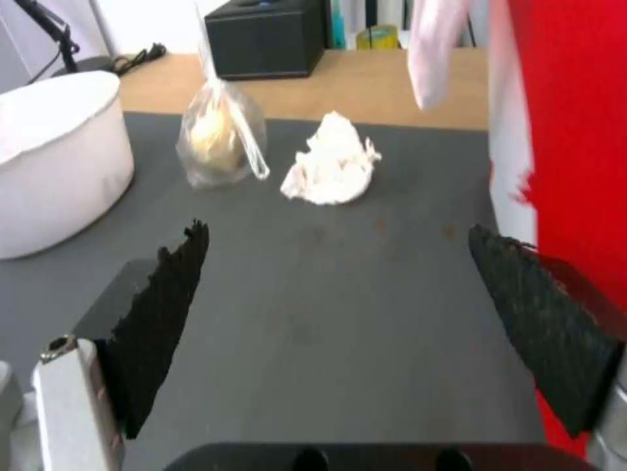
hey which is further back, the spot at pixel (227, 341) or the spot at pixel (144, 132)
Answer in a sentence.
Between the spot at pixel (144, 132) and the spot at pixel (227, 341), the one that lies farther from the camera is the spot at pixel (144, 132).
need distance the spot at pixel (62, 39) to the spot at pixel (46, 122)
Measure in centimetres. Answer in a sentence.
Between the spot at pixel (62, 39) and the spot at pixel (46, 122), the distance is 44.0 cm.
Tell me which of the spot at pixel (19, 131) and the spot at pixel (62, 39) is more distant from the lens. Answer in a sentence.
From the camera's viewpoint, the farther of the spot at pixel (19, 131) and the spot at pixel (62, 39) is the spot at pixel (62, 39).
Estimate how far the spot at pixel (304, 161) lies from the spot at pixel (19, 131) in the physical scene. Measure in centimetres. Reply in plain English.
Straight-line distance, the spot at pixel (19, 131) to the spot at pixel (304, 161): 41.6 cm.
What's the as-the-crow-flies distance from the spot at pixel (83, 48) to the spot at pixel (144, 132), in centimetres? Answer in a sentence.
Going straight from the spot at pixel (83, 48) to the spot at pixel (144, 132) covers 63.0 cm.
